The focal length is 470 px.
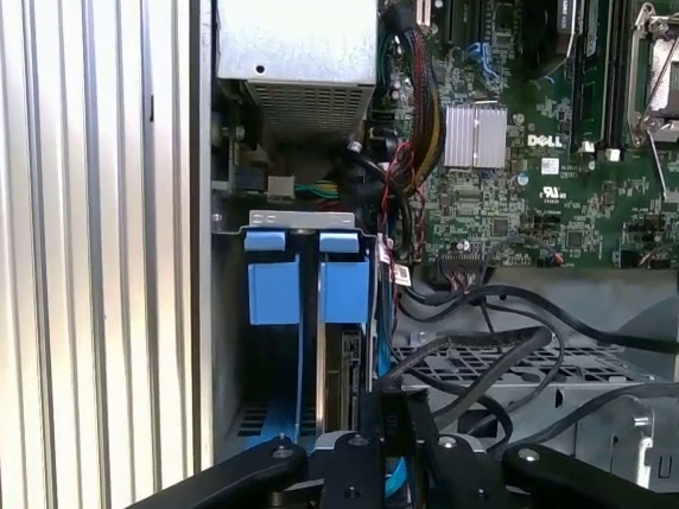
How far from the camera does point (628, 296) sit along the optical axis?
0.363 metres

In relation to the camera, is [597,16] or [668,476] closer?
[668,476]

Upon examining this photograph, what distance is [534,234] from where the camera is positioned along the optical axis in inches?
13.53

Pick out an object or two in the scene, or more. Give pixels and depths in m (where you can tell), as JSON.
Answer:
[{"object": "thin black wire", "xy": [462, 339]}, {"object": "grey perforated metal cage", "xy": [587, 363], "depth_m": 0.306}]

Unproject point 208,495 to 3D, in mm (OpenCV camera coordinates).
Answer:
(-25, 46, 89)

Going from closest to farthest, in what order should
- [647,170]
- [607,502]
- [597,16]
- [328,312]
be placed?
[607,502], [328,312], [597,16], [647,170]

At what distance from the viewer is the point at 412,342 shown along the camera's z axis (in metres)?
0.353

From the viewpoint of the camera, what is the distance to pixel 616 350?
320 millimetres

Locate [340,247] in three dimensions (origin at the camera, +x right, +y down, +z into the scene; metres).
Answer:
(0.000, -0.003, 0.194)

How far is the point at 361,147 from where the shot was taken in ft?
1.045

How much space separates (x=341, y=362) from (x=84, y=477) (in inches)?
10.34

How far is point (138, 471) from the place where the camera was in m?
0.348

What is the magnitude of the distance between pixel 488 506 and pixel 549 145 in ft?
1.024

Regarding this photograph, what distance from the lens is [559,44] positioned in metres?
0.268

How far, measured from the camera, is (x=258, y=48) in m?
0.183

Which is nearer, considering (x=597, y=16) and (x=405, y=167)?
(x=405, y=167)

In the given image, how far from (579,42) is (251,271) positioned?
294 mm

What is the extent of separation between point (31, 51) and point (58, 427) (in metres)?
0.267
